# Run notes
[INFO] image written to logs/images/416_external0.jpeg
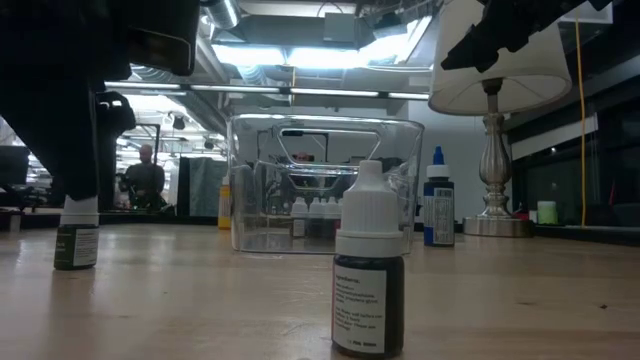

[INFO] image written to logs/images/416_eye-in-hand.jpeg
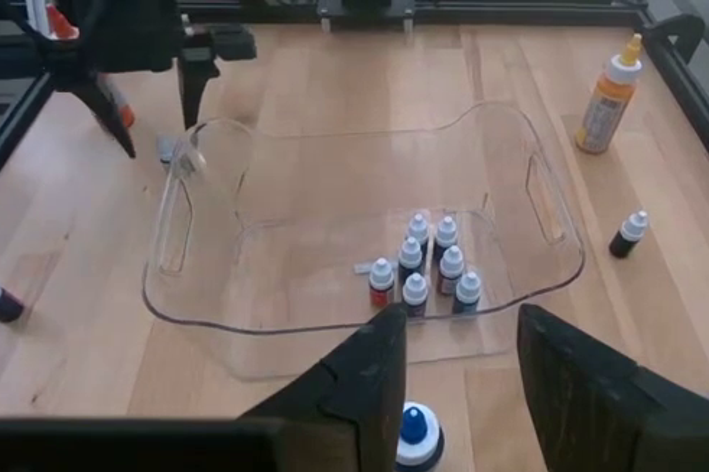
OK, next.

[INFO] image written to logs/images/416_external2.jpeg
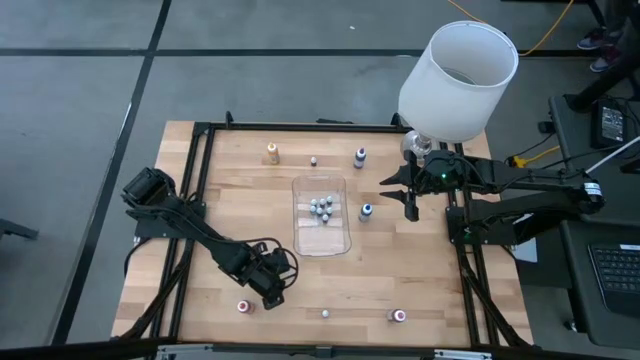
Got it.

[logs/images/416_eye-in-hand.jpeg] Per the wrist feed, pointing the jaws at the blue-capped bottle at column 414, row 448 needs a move down.
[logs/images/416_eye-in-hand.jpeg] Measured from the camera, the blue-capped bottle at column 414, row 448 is 23.1 cm away.
